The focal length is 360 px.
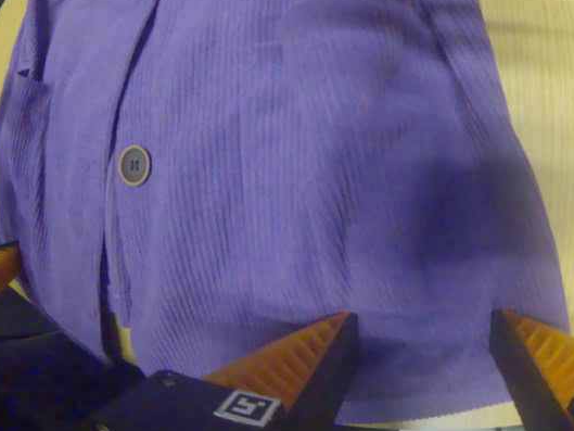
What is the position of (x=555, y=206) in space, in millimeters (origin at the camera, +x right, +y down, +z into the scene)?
(104, -1, 108)

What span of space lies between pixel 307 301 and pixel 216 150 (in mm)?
81

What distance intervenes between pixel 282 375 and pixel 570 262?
0.399ft

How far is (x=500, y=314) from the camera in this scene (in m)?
0.115

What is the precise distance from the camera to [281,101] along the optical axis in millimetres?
140

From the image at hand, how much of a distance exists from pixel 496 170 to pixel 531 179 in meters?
0.015

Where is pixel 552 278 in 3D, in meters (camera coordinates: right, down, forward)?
(0.100, 0.033, 0.106)

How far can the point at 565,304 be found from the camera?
10.5cm

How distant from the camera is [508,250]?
113 mm

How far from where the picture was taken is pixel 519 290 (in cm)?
11.3

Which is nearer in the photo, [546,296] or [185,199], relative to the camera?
[546,296]

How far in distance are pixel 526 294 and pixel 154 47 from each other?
0.234 meters

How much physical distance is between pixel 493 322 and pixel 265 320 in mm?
96

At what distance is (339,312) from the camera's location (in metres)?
0.138

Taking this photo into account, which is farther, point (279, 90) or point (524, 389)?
point (279, 90)

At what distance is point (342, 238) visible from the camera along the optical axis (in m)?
0.133

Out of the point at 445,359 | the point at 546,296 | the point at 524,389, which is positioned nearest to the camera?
the point at 524,389

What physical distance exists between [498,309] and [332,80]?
0.405 ft

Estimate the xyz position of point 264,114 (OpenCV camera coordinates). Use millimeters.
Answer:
(-11, -47, 144)

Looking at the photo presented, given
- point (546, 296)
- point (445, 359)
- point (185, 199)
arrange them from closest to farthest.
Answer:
1. point (546, 296)
2. point (445, 359)
3. point (185, 199)

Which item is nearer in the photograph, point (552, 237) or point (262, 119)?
point (552, 237)

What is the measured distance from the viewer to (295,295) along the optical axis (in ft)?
0.469

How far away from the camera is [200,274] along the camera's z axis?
0.157 metres
